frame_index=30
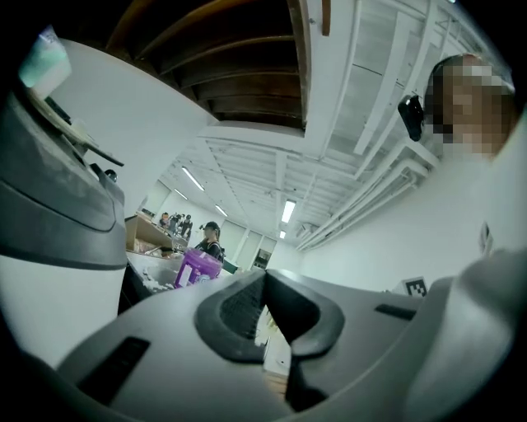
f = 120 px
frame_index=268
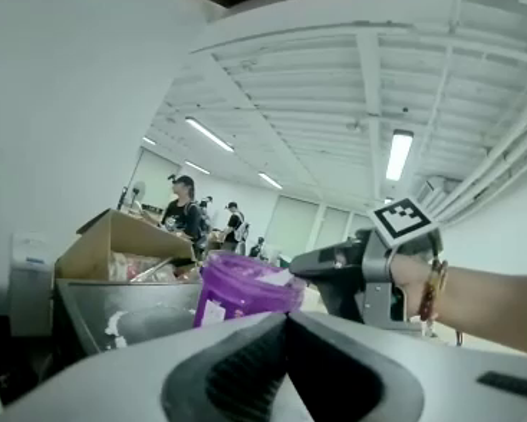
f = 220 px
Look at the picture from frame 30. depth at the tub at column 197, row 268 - 40 centimeters
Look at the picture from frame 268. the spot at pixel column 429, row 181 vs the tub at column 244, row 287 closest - The tub at column 244, row 287
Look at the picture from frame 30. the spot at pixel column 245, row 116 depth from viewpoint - 141 centimeters
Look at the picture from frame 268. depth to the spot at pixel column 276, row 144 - 355 centimeters
